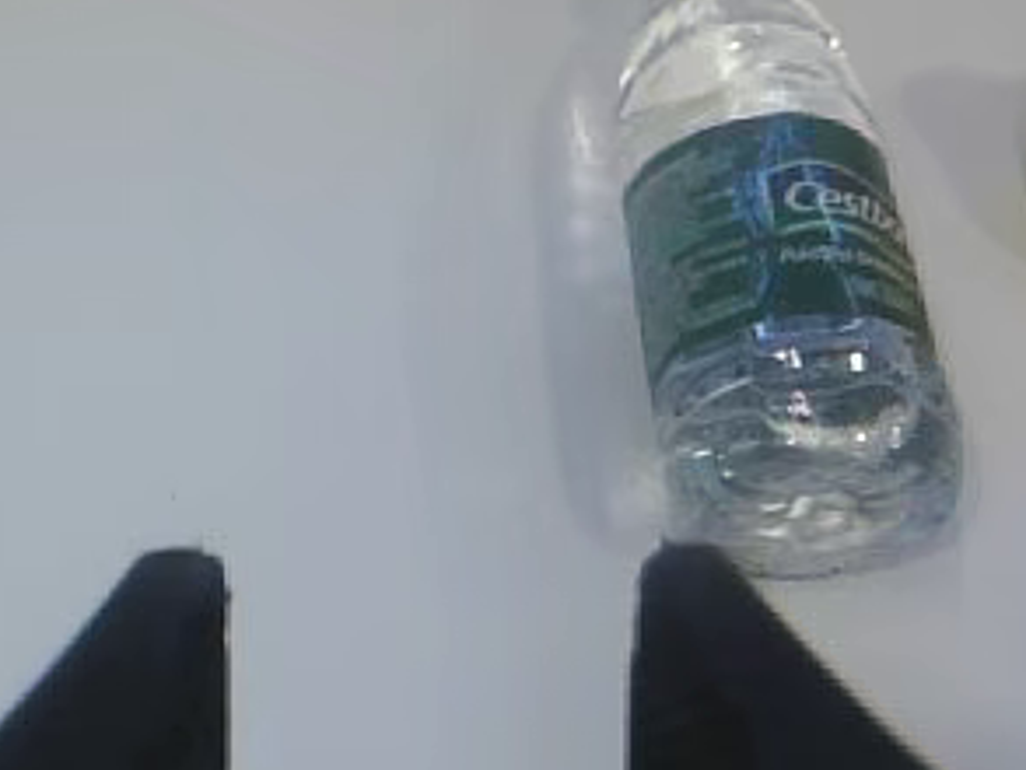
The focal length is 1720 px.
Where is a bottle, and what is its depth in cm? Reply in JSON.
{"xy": [803, 414], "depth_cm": 33.0}
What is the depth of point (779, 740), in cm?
9.1
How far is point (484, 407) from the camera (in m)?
0.394
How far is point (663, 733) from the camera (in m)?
0.106
